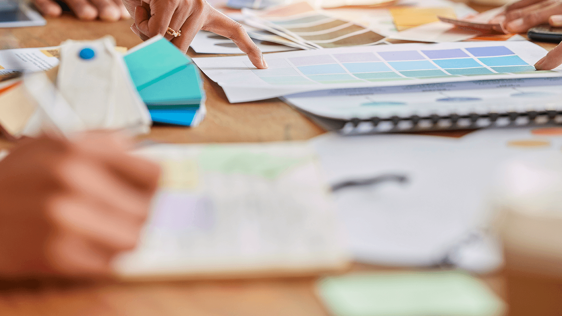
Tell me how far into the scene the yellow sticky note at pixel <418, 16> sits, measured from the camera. 985 millimeters
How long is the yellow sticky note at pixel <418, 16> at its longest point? 68 millimeters
